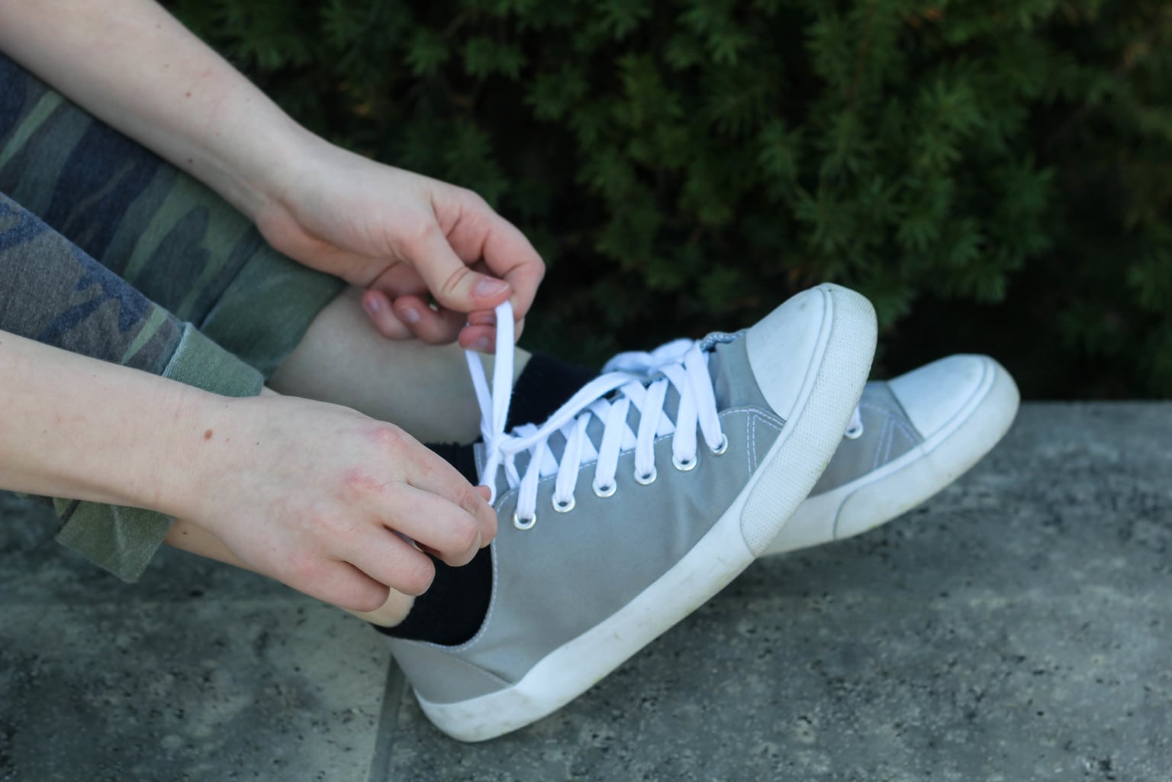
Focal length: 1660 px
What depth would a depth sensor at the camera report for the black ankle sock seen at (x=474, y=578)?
Approximately 71.4 cm
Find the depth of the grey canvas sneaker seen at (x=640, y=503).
Approximately 72.3 cm
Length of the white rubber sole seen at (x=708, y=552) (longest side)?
Approximately 25.0 cm
